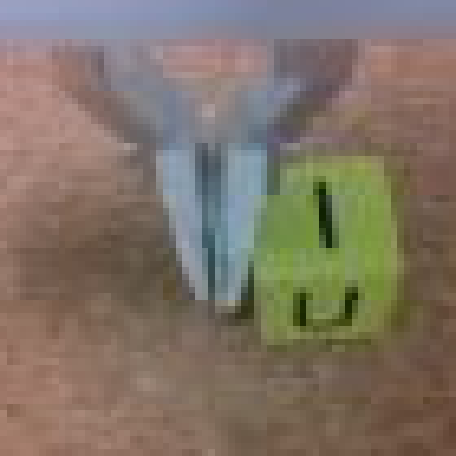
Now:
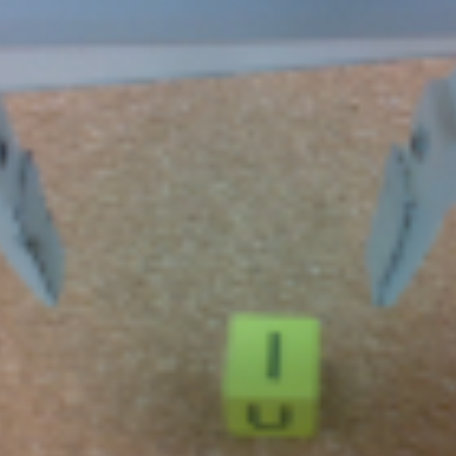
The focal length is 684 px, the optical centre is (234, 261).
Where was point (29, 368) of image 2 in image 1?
[30, 272]
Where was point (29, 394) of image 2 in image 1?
[35, 307]
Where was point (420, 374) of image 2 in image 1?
out of view
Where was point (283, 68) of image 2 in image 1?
out of view
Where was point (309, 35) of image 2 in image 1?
out of view
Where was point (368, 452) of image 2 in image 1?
out of view
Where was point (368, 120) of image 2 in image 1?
out of view
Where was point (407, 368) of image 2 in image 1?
out of view
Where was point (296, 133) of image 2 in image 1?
out of view
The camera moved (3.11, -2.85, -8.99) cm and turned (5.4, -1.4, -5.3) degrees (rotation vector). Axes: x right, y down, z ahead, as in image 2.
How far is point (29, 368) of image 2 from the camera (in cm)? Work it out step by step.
In image 1: (30, 272)
Lens distortion: small
Without the rotation = (30, 272) rotated by (-5.4, 1.4, 5.3) degrees = (44, 318)
Parallax in y = 318 - 368 = -50 px
Pixels from centre = 318 - 261 = 57 px
Depth = (focal length * move down - pixels from centre * move ahead) / parallax = (684 * (-2.85) - 57 * (-8.99)) / (-50) = (-1949.4 - (-512.43)) / (-50) = -1436.97 / (-50) = 28.7 cm
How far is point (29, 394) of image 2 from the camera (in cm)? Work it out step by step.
In image 1: (35, 307)
Lens distortion: small
Without the rotation = (35, 307) rotated by (-5.4, 1.4, 5.3) degrees = (45, 354)
Parallax in y = 354 - 394 = -40 px
Pixels from centre = 354 - 261 = 93 px
Depth = (focal length * move down - pixels from centre * move ahead) / parallax = (684 * (-2.85) - 93 * (-8.99)) / (-40) = (-1949.4 - (-836.07)) / (-40) = -1113.33 / (-40) = 27.8 cm
